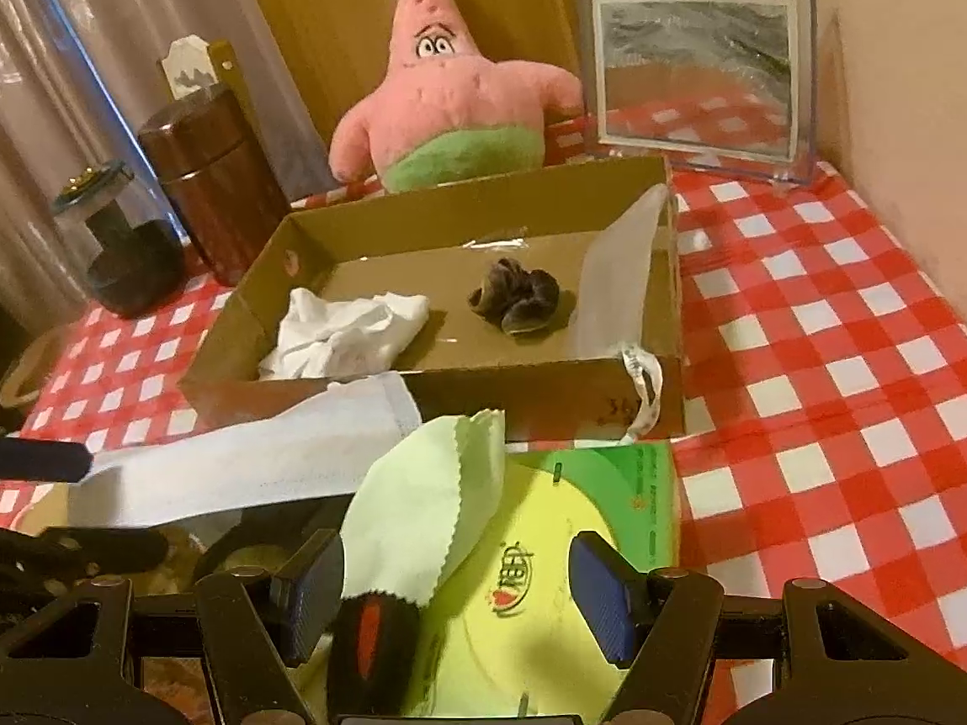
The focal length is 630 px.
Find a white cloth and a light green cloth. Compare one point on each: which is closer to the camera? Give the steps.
White cloth: at (357, 337), depth ≈ 42.4 cm
Light green cloth: at (422, 508), depth ≈ 23.1 cm
Comparison: 23.1 < 42.4
Closer to the camera: light green cloth
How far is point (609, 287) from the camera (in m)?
0.381
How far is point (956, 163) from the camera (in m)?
0.285
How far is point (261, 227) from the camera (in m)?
0.597
